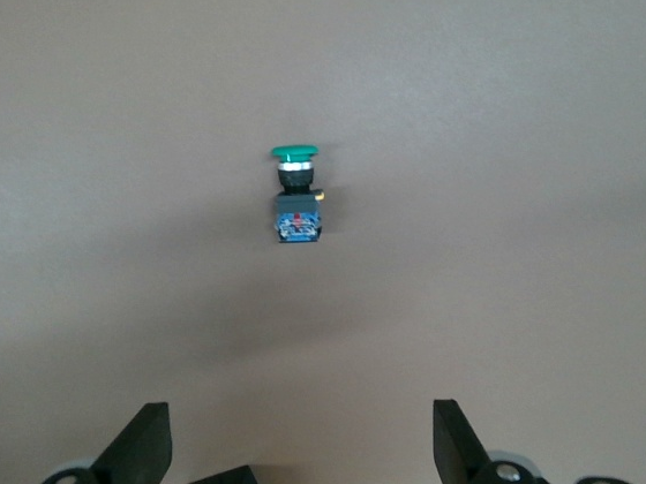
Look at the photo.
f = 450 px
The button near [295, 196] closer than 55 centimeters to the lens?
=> Yes
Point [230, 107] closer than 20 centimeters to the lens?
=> No
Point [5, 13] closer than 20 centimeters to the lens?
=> No
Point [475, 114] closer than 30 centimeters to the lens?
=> No
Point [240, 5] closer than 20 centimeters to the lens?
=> No
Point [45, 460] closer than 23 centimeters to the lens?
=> No
